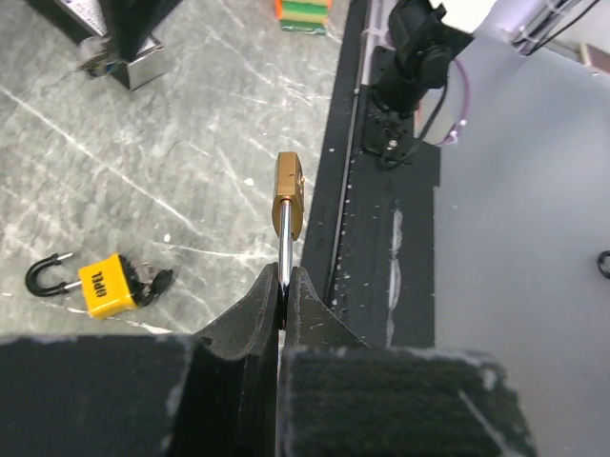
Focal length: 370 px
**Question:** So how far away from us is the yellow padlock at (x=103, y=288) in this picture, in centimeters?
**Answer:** 30.2 centimeters

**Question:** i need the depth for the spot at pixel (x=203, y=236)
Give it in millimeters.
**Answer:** 371 millimeters

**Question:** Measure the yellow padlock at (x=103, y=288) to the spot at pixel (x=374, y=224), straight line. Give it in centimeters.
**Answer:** 28.2 centimeters

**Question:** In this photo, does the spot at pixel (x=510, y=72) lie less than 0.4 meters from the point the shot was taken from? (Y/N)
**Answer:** N

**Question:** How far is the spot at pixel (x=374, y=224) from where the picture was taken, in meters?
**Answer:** 0.432 meters

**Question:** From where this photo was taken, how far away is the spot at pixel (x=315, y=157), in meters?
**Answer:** 0.449 meters

